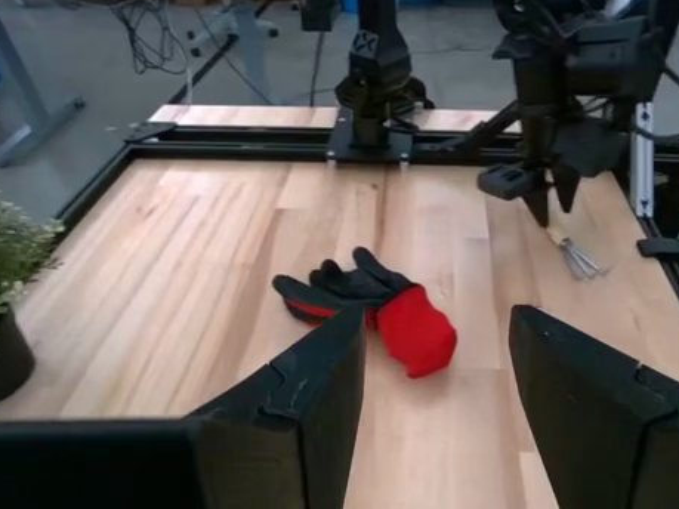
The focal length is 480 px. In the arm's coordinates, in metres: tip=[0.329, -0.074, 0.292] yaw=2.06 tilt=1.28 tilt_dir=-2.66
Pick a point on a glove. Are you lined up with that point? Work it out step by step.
Glove: at (417, 333)
Where the gripper would land if lowered straight down: below the image
Error right in the image ≈ 0.014 m
Error up in the image ≈ 0.219 m
Image right, in the arm's axes = (cos(yaw), sin(yaw)) = (cos(2.06), sin(2.06)) = (-0.470, 0.883)
Image up, in the arm's axes = (-sin(yaw), cos(yaw)) = (-0.883, -0.470)
Move = error right * image right + error up * image up = 0.014 * (-0.470, 0.883) + 0.219 * (-0.883, -0.470) = (-0.200, -0.091) m
New position = tip + move = (0.329, -0.074) + (-0.200, -0.091) = (0.129, -0.165) m
Distance to move = sqrt((-0.200)^2 + (-0.091)^2) = 0.220 m
Lined up (within 0.02 m)? 0.220 >= 0.02, so no
